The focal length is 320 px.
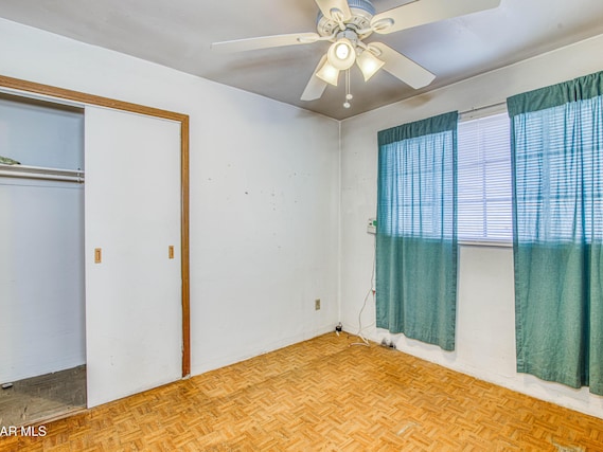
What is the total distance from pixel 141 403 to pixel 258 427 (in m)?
0.92

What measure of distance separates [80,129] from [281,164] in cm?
182

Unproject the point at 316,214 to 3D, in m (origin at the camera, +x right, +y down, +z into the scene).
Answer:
(0.17, -0.13, 3.64)

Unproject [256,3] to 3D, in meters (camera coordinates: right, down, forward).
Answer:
(-0.25, -1.24, 1.78)

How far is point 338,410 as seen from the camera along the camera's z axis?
222 centimetres

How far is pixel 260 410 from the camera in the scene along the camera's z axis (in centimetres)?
224

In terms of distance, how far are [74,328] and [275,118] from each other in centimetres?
269

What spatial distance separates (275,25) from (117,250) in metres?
1.90

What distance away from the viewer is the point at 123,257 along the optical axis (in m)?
2.41

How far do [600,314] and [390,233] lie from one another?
1653 millimetres

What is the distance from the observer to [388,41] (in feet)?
6.99

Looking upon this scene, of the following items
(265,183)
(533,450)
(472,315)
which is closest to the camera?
(533,450)

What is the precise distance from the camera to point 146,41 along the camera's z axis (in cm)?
223

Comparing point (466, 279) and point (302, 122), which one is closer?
point (466, 279)

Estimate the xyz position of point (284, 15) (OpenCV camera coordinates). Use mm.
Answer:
(-97, -1238, 1871)

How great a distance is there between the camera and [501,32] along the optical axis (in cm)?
200

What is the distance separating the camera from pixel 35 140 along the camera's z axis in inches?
106

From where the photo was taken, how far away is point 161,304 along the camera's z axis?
2.58 meters

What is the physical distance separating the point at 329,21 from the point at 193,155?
5.44 feet

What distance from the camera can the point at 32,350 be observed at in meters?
2.70

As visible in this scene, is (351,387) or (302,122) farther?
(302,122)

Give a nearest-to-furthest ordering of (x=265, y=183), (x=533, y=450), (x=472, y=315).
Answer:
(x=533, y=450)
(x=472, y=315)
(x=265, y=183)
